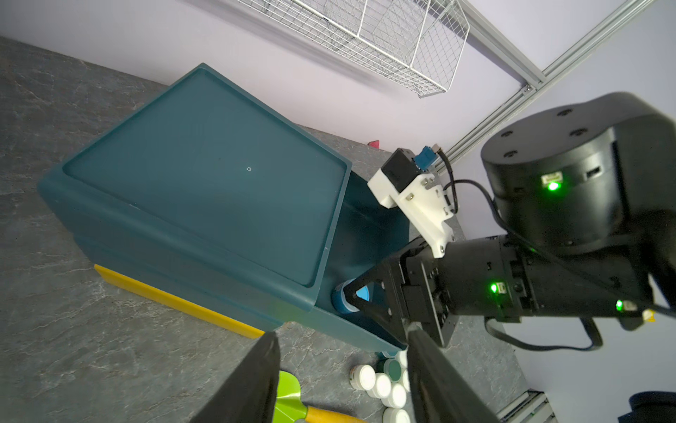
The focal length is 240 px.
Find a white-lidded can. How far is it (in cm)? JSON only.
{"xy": [362, 373], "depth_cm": 39.2}
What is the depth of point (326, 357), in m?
0.403
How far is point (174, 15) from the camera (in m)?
0.416
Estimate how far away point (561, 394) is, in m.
0.613
